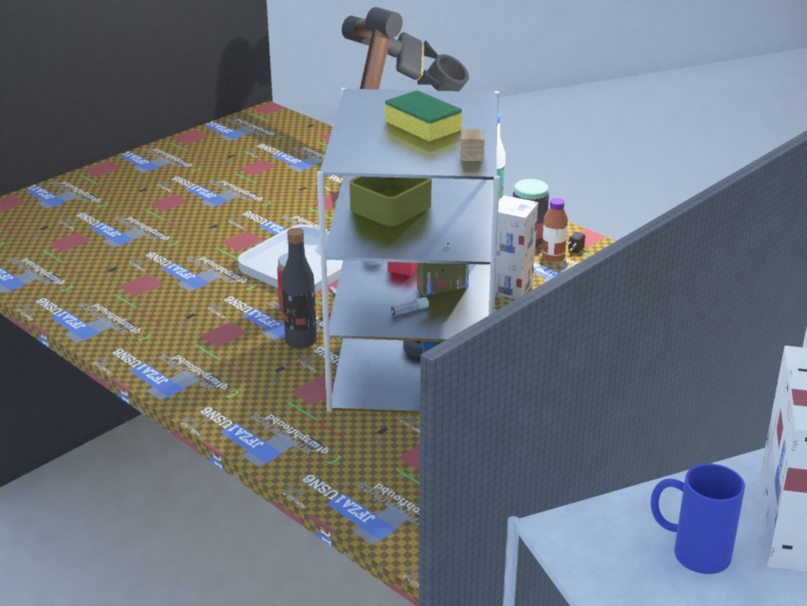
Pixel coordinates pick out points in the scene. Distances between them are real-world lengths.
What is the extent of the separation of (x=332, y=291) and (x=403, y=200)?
46.7 centimetres

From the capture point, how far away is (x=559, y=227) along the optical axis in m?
2.517

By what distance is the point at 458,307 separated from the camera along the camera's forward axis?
6.915 feet

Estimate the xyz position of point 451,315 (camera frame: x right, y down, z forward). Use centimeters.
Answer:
(8.3, 2.1, 208.6)

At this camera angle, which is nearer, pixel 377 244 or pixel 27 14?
pixel 377 244

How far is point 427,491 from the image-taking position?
1.609 meters

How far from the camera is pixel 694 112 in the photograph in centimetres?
525.9

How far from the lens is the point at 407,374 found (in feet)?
7.204

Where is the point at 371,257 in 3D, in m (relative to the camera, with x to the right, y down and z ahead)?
(-0.051, -0.073, 1.953)

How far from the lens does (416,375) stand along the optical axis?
2194 mm

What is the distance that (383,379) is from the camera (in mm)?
2183

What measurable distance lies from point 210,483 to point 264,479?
124.0 centimetres

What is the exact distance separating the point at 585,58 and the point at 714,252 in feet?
12.068

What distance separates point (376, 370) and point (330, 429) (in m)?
0.184

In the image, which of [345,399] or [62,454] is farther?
[62,454]

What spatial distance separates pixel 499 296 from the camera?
2.439 m

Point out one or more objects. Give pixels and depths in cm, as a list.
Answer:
- battery (409, 306): 208.2 cm
- bin (388, 206): 202.6 cm
